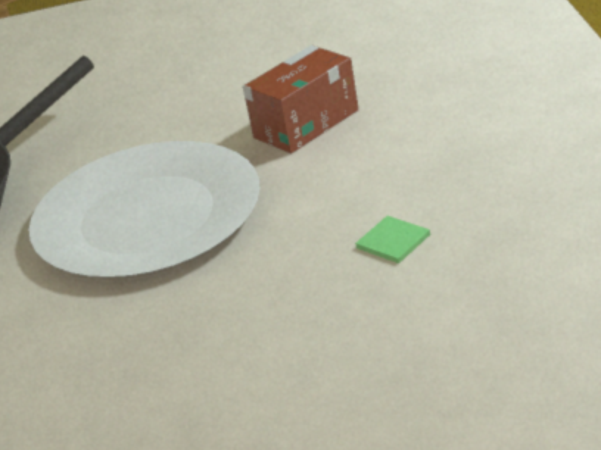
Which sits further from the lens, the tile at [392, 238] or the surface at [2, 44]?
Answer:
The surface at [2, 44].
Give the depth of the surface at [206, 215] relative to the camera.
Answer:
1.32 meters.
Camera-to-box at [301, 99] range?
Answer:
1.39 meters.
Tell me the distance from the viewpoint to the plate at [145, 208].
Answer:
1.35 meters.
